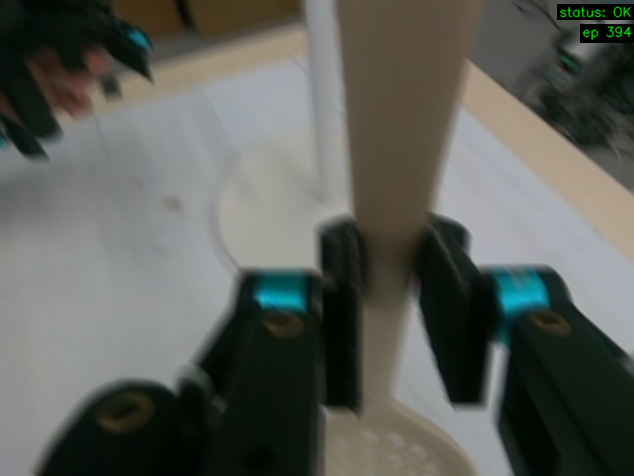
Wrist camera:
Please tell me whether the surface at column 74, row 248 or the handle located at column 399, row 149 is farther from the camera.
the surface at column 74, row 248
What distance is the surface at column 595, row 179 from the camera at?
414 mm or so.
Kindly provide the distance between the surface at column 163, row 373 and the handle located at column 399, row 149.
It comes to 303 mm.
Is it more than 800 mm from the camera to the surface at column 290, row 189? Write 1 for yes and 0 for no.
0
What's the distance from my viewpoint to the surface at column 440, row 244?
Maybe 85 mm.
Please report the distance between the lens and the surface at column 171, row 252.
Its depth is about 389 mm.
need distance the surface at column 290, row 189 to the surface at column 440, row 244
About 334 mm, straight-line.
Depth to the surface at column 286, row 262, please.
That's 363 mm.
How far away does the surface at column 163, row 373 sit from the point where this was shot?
324 mm or so.
